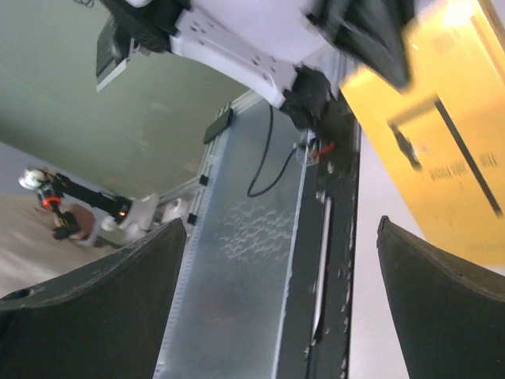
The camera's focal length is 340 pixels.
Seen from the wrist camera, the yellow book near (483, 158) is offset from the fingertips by 6.0 in right.
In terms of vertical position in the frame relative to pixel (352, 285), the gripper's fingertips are further up.
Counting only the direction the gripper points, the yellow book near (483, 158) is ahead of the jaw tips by 3.9 in.
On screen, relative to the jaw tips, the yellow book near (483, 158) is higher.
